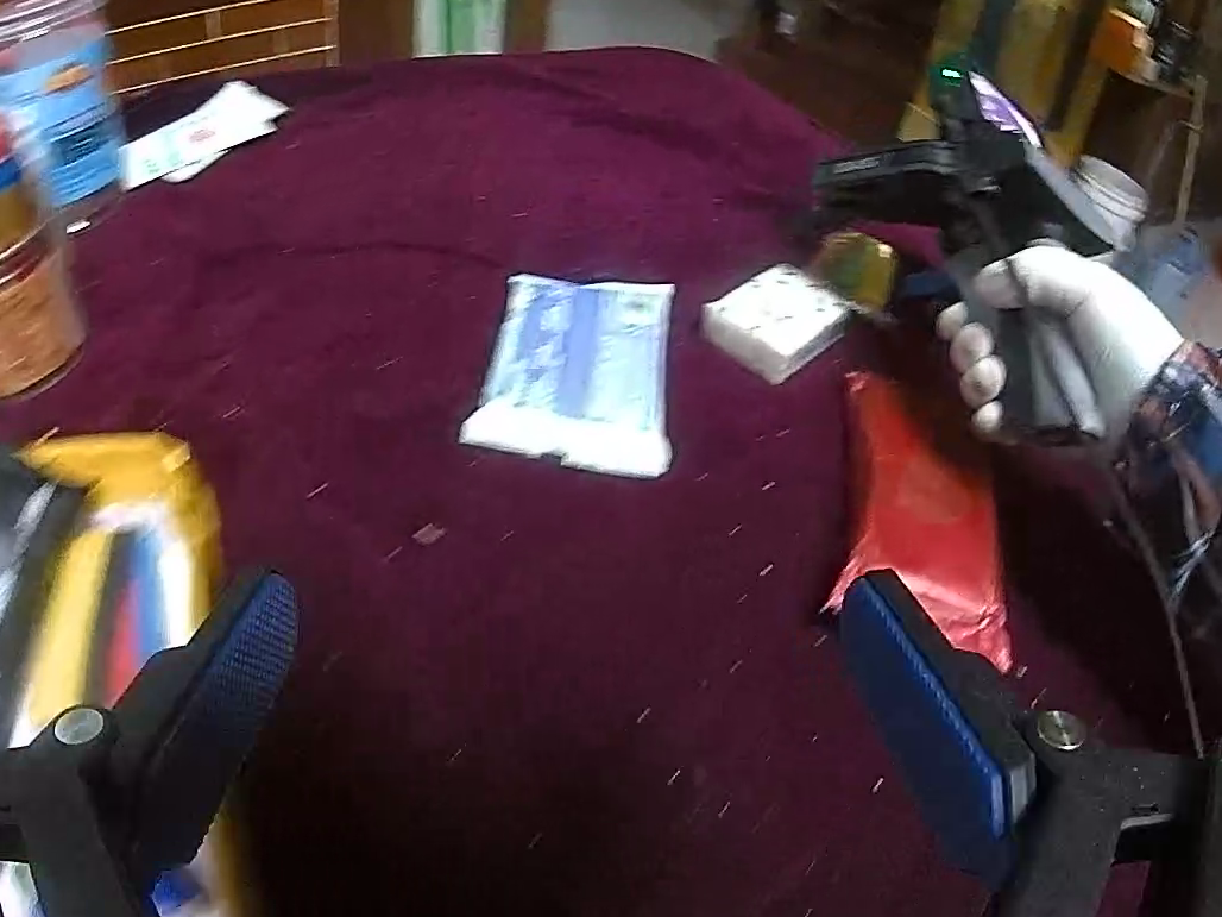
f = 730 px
To move the view from the red pouch over to the blue-white packet near (580, 369), should the camera pan right or left?
=> left
Packing a shelf left to right in the order shown in the photo, does the blue-white packet near (580, 369) go in after or before the white packet near (775, 321)?
=> before
Sliding a ruler held flat across the picture from its bottom edge upward, which of the red pouch or the blue-white packet near (580, 369) does the ruler reach first?
=> the red pouch
A caption banner slides in from one edge of the photo. From which edge, bottom or top, must it come to cover the blue-white packet near (580, 369) before the red pouch?
=> top
